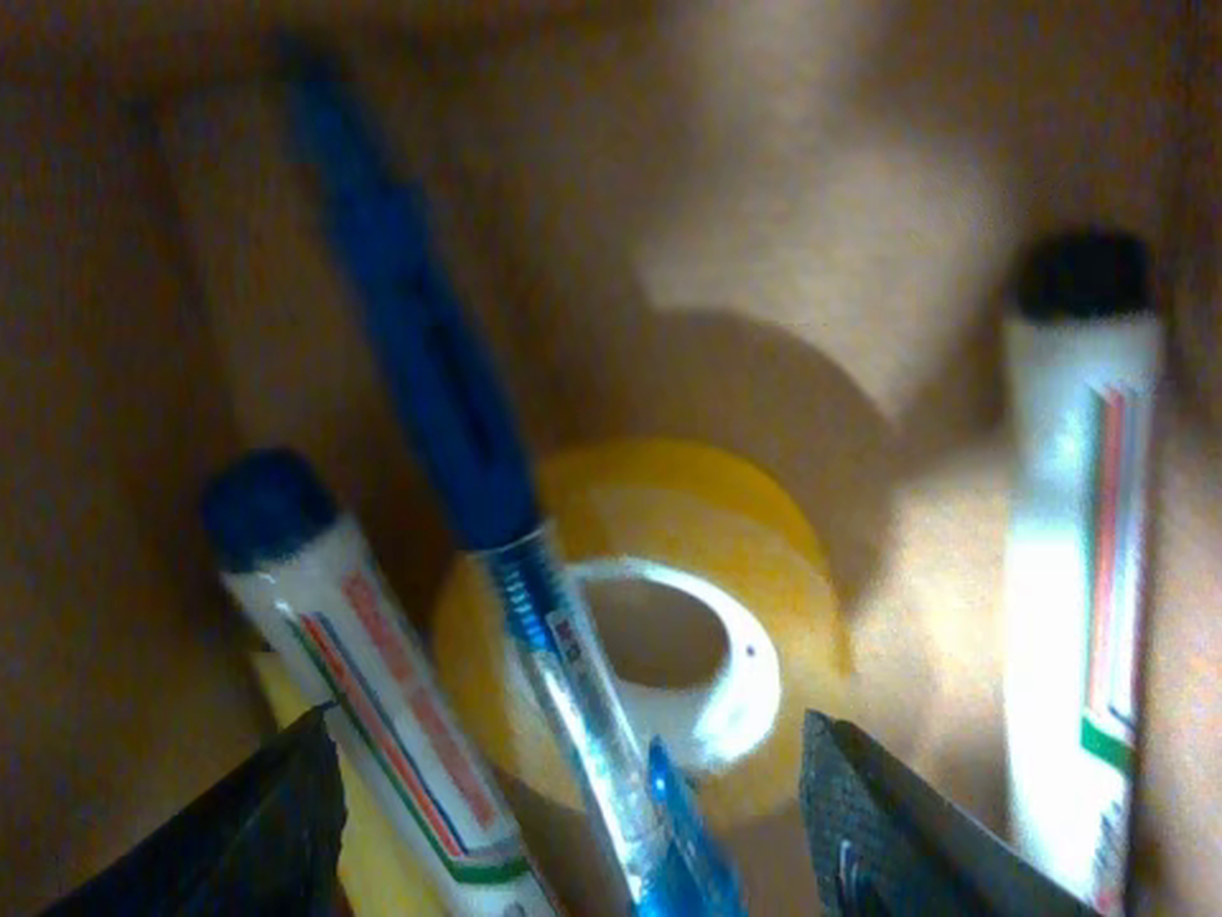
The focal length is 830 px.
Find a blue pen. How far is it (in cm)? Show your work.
Pixel: (423, 342)
Edges: (449, 514), (528, 478)
Apparent span = sqrt((528 - 449)^2 + (514 - 478)^2) = 87 px
Actual span: about 1.0 cm
Distance from the camera = focal length * actual span / apparent span = 830 * 1.0 / 87 = 9.5 cm
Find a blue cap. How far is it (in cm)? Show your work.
Pixel: (266, 500)
Edges: (214, 543), (312, 474)
Apparent span = sqrt((312 - 214)^2 + (543 - 474)^2) = 120 px
Actual span: about 1.3 cm
Distance from the camera = focal length * actual span / apparent span = 830 * 1.3 / 120 = 9.0 cm
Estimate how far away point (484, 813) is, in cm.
11.4
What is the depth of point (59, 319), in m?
0.095
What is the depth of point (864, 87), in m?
0.100
